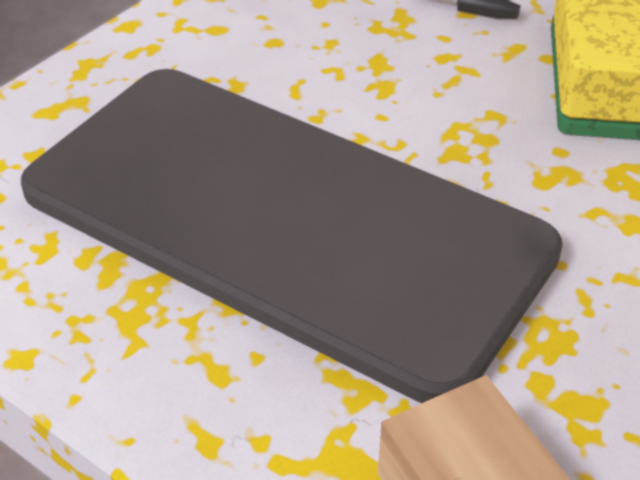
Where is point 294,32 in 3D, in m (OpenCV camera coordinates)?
(-0.009, -0.071, 0.366)

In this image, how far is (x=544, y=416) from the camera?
9.94 inches

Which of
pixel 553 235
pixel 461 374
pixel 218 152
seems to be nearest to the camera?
pixel 461 374

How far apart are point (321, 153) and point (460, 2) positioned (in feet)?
0.318

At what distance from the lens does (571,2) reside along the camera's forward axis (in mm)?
331

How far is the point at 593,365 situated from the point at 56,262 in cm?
14.2

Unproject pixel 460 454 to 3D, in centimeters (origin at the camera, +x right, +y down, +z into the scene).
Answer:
(2.9, 4.4, 22.1)

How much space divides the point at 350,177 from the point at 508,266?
53mm

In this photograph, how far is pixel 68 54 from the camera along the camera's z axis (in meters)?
0.356

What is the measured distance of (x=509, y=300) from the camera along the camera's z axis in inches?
10.53

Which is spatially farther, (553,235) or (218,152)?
(218,152)

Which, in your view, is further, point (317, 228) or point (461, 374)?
point (317, 228)

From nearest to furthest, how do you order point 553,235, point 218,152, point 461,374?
point 461,374 → point 553,235 → point 218,152

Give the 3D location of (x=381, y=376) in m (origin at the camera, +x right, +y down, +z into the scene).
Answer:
(0.015, 0.033, 0.255)

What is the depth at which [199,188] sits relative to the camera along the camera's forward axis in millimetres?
297

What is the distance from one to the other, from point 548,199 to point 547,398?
71 mm

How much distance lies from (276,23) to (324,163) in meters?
0.086

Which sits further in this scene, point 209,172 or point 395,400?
point 209,172

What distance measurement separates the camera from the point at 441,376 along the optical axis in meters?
0.250

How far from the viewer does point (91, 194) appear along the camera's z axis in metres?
0.295

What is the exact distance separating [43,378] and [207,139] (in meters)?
0.089

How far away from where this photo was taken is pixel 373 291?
0.270m

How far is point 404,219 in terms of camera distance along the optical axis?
11.35 inches
